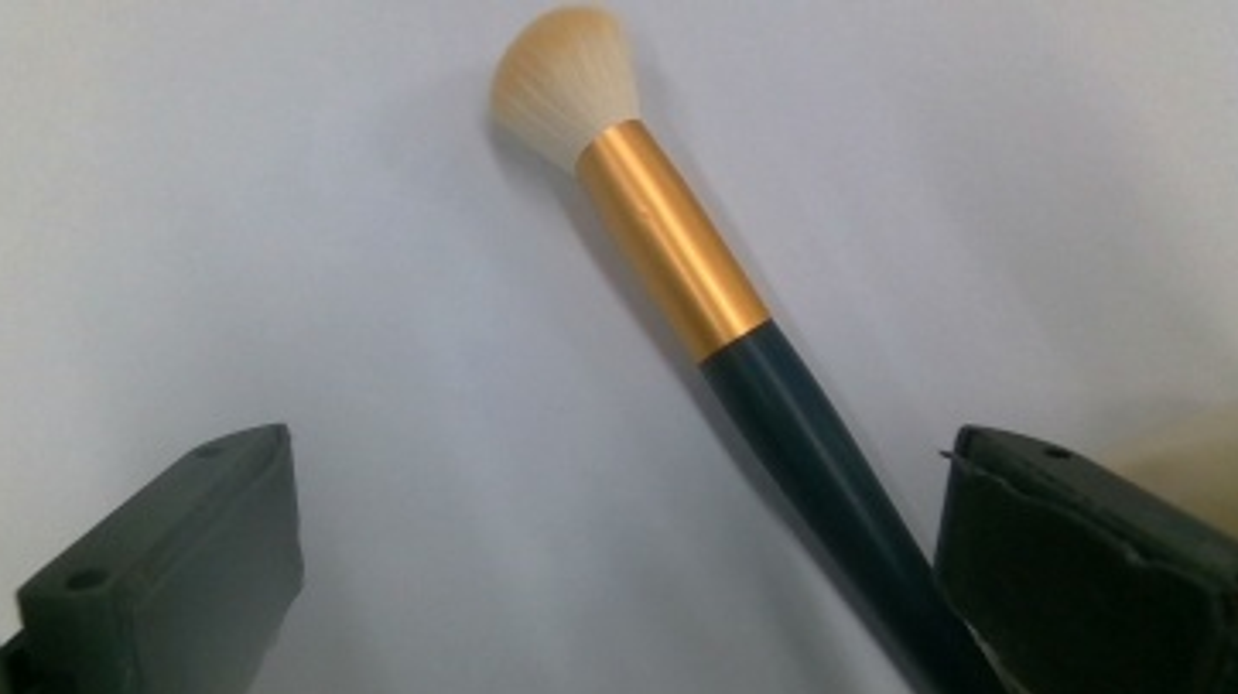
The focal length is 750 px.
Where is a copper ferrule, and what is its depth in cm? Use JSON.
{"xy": [654, 217], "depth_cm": 13.8}
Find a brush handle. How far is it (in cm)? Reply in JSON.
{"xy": [778, 408], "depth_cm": 13.5}
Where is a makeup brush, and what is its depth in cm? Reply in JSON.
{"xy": [562, 104], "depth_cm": 13.7}
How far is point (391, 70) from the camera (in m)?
0.16
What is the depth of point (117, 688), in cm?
6.1
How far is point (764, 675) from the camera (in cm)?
13.9
